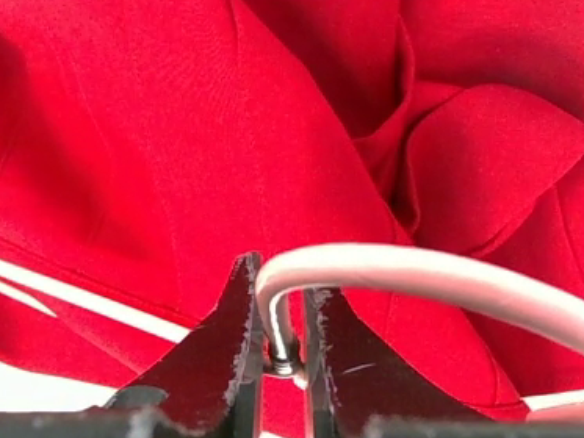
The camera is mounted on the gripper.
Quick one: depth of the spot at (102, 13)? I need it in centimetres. 23.3
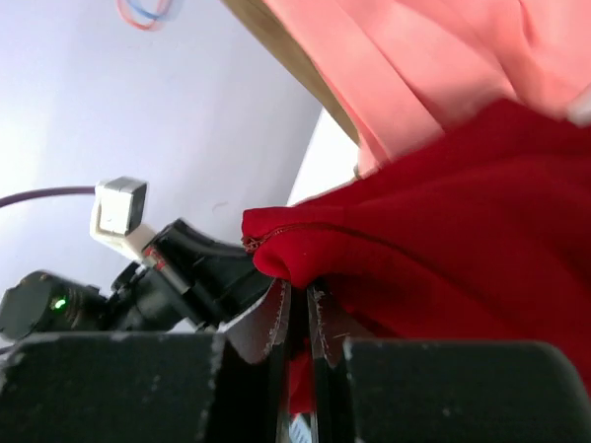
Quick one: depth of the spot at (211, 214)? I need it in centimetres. 83.9
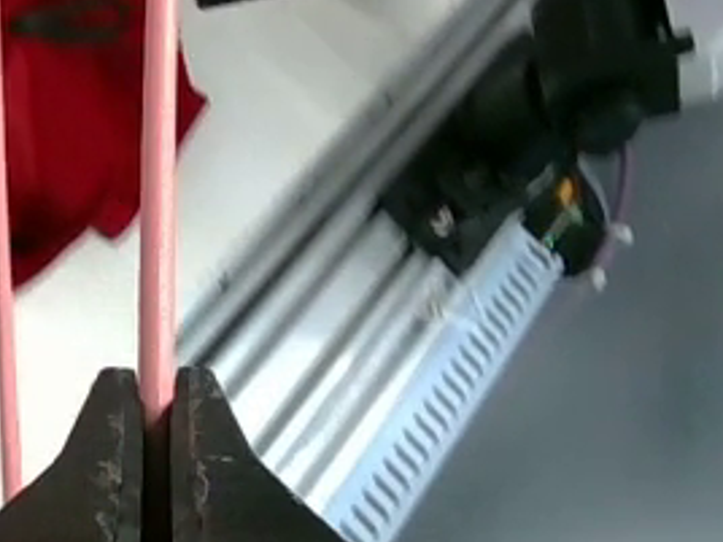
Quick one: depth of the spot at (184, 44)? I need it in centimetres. 59.1
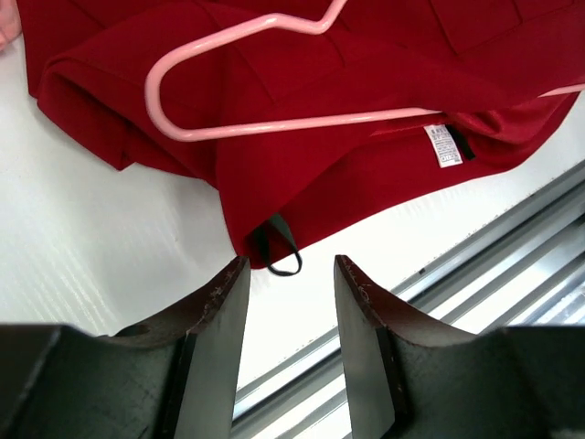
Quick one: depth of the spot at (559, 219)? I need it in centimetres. 31.1
